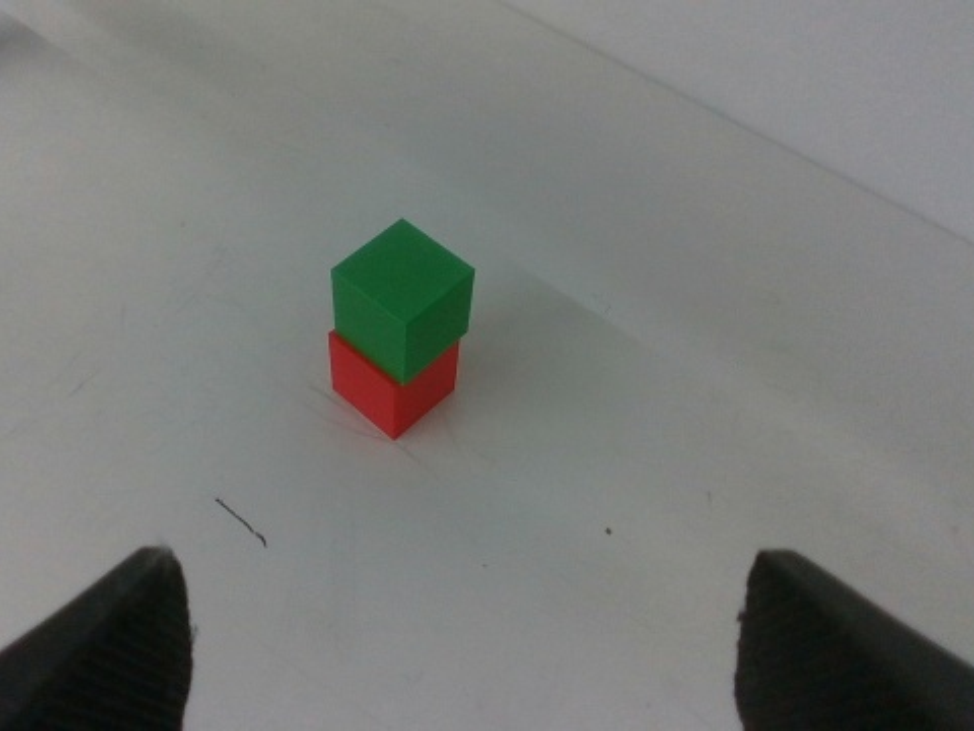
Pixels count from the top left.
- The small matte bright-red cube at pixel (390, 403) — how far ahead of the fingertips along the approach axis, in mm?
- 346 millimeters
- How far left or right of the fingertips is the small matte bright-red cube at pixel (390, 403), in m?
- Left 0.024 meters
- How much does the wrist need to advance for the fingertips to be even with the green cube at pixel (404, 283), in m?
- 0.321 meters
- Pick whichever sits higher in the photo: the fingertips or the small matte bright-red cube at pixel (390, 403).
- The small matte bright-red cube at pixel (390, 403)
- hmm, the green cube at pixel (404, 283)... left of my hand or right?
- Left
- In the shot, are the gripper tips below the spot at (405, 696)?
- No
